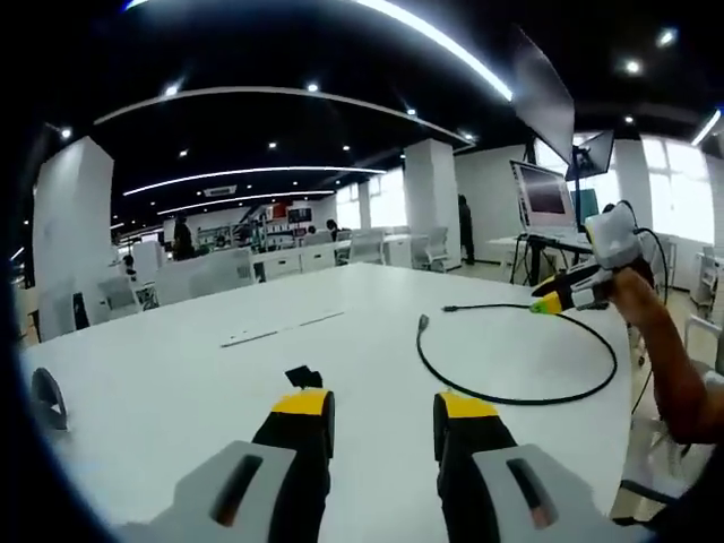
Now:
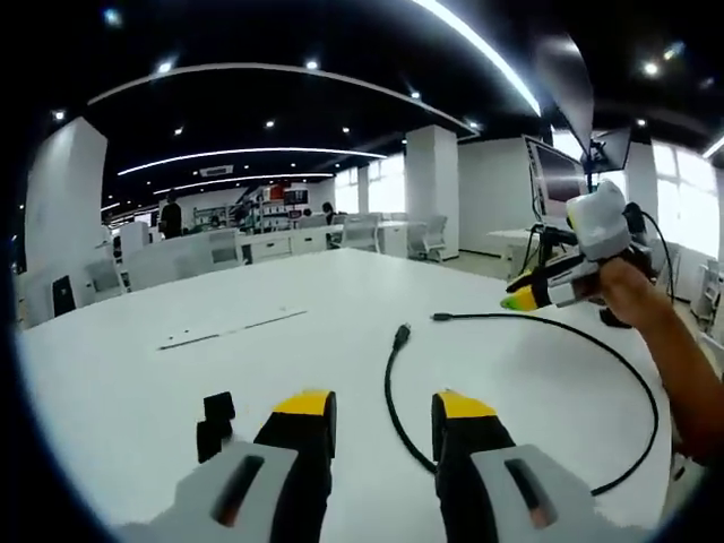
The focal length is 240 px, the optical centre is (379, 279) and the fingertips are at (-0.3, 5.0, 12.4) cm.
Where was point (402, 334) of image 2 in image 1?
[423, 322]
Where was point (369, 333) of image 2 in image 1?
[389, 336]
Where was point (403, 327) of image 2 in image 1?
[424, 316]
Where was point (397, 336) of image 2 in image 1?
[418, 322]
